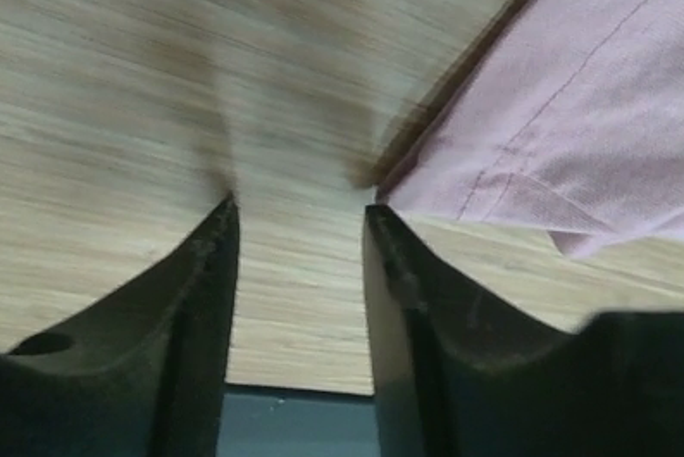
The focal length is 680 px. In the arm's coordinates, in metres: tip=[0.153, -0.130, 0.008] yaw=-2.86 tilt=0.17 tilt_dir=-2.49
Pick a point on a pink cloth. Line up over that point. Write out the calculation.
Pink cloth: at (674, 92)
Spot straight below the gripper: (301, 202)
Gap right in the picture: about 0.081 m
Gap up in the picture: about 0.023 m
Picture right, in the arm's axes = (cos(yaw), sin(yaw)) = (cos(-2.86), sin(-2.86)) = (-0.961, -0.278)
Picture up, in the arm's axes = (-sin(yaw), cos(yaw)) = (0.278, -0.961)
Move = gap right * picture right + gap up * picture up = 0.081 * (-0.961, -0.278) + 0.023 * (0.278, -0.961) = (-0.071, -0.045) m
Target = tip + move = (0.153, -0.130) + (-0.071, -0.045) = (0.082, -0.175) m
Length of the move = sqrt((-0.071)^2 + (-0.045)^2) = 0.084 m
Lined up to begin with (within 0.02 m)? 0.084 >= 0.02, so no
